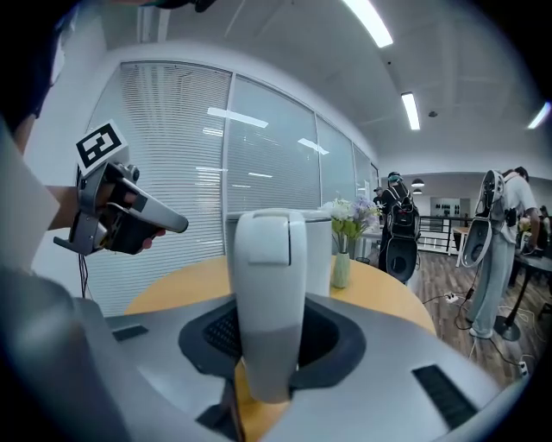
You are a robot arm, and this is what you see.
The kettle handle at 264,302 is at a depth of 6.3 cm.
The surface at 302,203 and the surface at 346,280 differ in depth, and the closer of them is the surface at 346,280.
In this photo, of the surface at 249,174 and the surface at 358,288, the one closer to the camera is the surface at 358,288.
